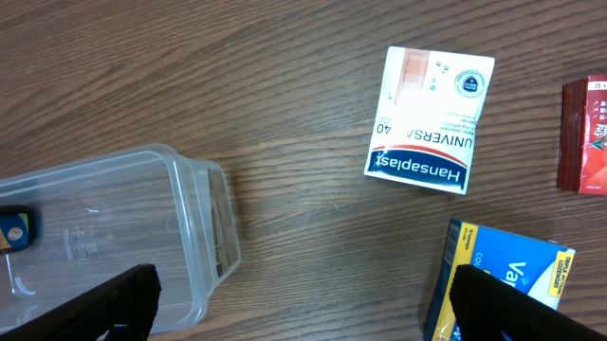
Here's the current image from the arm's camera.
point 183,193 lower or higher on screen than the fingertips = higher
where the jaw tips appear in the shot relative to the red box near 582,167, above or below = below
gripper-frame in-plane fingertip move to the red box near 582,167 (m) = 0.209 to the right / 0.021 down
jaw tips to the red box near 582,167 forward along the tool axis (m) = 0.136
